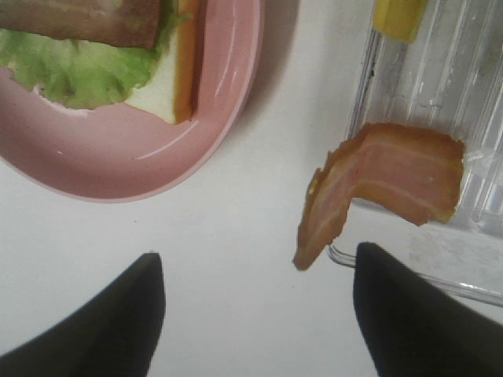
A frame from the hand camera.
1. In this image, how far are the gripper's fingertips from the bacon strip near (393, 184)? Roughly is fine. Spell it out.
Ten centimetres
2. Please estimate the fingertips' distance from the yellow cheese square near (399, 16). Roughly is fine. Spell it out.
Thirteen centimetres
